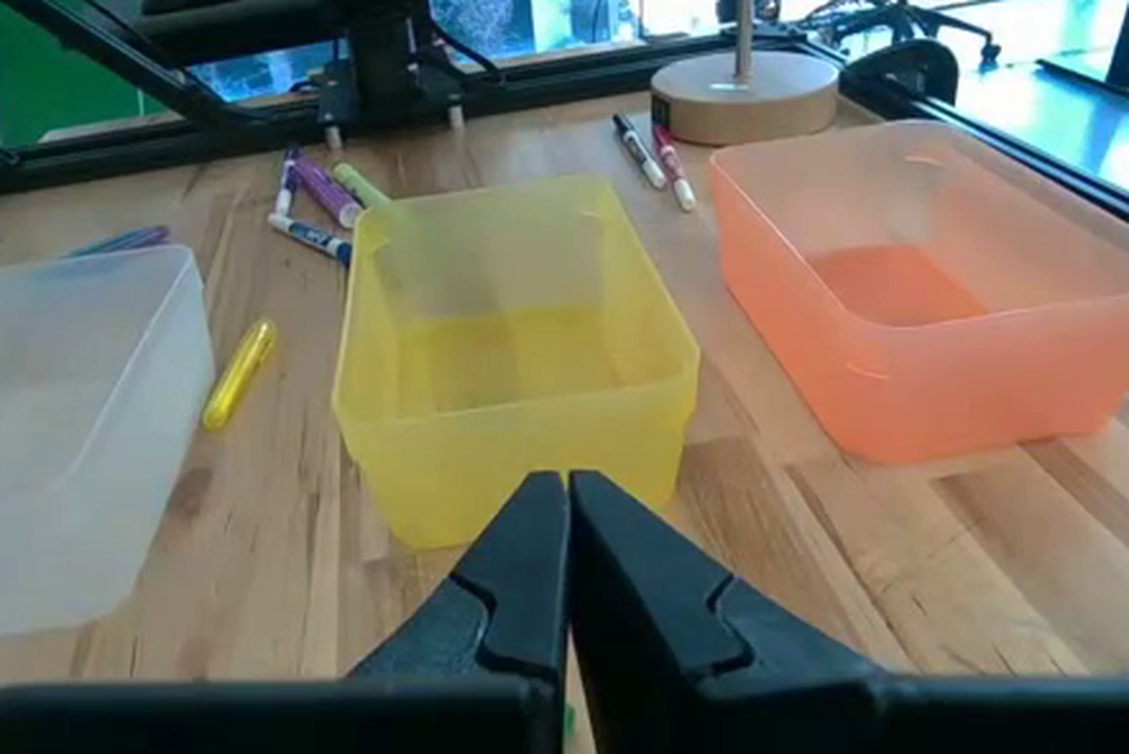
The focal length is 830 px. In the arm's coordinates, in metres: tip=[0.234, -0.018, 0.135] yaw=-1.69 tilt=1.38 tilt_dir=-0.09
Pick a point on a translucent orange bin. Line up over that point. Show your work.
Translucent orange bin: pixel (984, 325)
Where the gripper would land: below the image
Offset right in the image ≈ 0.144 m
Offset up in the image ≈ 0.156 m
Image right, in the arm's axes = (cos(yaw), sin(yaw)) = (cos(-1.69), sin(-1.69)) = (-0.119, -0.993)
Image up, in the arm's axes = (-sin(yaw), cos(yaw)) = (0.993, -0.119)
Move = offset right × image right + offset up × image up = 0.144 × (-0.119, -0.993) + 0.156 × (0.993, -0.119) = (0.138, -0.162) m
Goal = tip + move = (0.234, -0.018) + (0.138, -0.162) = (0.372, -0.180) m
Distance to move = √(0.138² + (-0.162)²) = 0.213 m
Lined up to begin with (within 0.02 m)? 0.213 ≥ 0.02, so no
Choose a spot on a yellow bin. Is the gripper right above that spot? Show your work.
Yellow bin: pixel (519, 351)
Where the gripper would land: below the image
Offset right in the image ≈ -0.014 m
Offset up in the image ≈ 0.272 m
Image right, in the arm's axes = (cos(yaw), sin(yaw)) = (cos(-1.69), sin(-1.69)) = (-0.119, -0.993)
Image up, in the arm's axes = (-sin(yaw), cos(yaw)) = (0.993, -0.119)
Move = offset right × image right + offset up × image up = -0.014 × (-0.119, -0.993) + 0.272 × (0.993, -0.119) = (0.272, -0.018) m
Goal = tip + move = (0.234, -0.018) + (0.272, -0.018) = (0.506, -0.036) m
Distance to move = √(0.272² + (-0.018)²) = 0.273 m
Lined up (within 0.02 m)? 0.273 ≥ 0.02, so no
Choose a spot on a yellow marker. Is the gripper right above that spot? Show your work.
Yellow marker: pixel (259, 338)
Where the gripper would land: below the image
Offset right in the image ≈ -0.151 m
Offset up in the image ≈ 0.297 m
Image right, in the arm's axes = (cos(yaw), sin(yaw)) = (cos(-1.69), sin(-1.69)) = (-0.119, -0.993)
Image up, in the arm's axes = (-sin(yaw), cos(yaw)) = (0.993, -0.119)
Move = offset right × image right + offset up × image up = -0.151 × (-0.119, -0.993) + 0.297 × (0.993, -0.119) = (0.313, 0.115) m
Goal = tip + move = (0.234, -0.018) + (0.313, 0.115) = (0.547, 0.097) m
Distance to move = √(0.313² + 0.115²) = 0.333 m
Lined up (within 0.02 m)? 0.333 ≥ 0.02, so no
